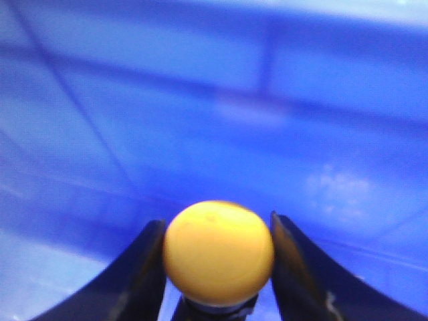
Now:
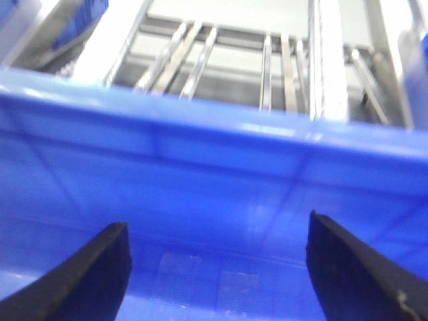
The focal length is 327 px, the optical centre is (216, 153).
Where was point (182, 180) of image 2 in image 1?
[293, 138]
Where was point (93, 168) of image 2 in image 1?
[145, 113]
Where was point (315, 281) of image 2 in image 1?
on the gripper
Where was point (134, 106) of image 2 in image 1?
out of view
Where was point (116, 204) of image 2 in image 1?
[174, 169]
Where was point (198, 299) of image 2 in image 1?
hidden
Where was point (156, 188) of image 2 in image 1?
[241, 149]
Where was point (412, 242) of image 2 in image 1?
out of view
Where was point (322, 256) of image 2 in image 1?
on the gripper
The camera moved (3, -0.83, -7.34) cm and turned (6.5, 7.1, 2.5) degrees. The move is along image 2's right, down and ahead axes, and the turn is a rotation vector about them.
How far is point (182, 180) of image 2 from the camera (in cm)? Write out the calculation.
Same point in image 1: (293, 138)
Lens distortion: small
With the camera's turn undone = (293, 138) rotated by (-6.5, -7.1, -2.5) degrees = (251, 173)
Parallax in x = 251 - 182 = 69 px
Pixels from centre = 251 - 216 = 35 px
Depth = (focal length · move right - pixels from centre · move ahead) / parallax = (327 · 3 - 35 · (-7.34)) / 69 = (981 - (-256.9)) / 69 = 1237.9 / 69 = 17.9 cm
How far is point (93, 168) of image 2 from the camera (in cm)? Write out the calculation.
Same point in image 1: (145, 113)
Lens distortion: small
With the camera's turn undone = (145, 113) rotated by (-6.5, -7.1, -2.5) degrees = (101, 154)
Parallax in y = 154 - 168 = -14 px
Pixels from centre = 154 - 153 = 1 px
Depth = (focal length · move down - pixels from centre · move ahead) / parallax = (327 · (-0.83) - 1 · (-7.34)) / (-14) = (-271.41 - (-7.34)) / (-14) = -264.07 / (-14) = 18.9 cm
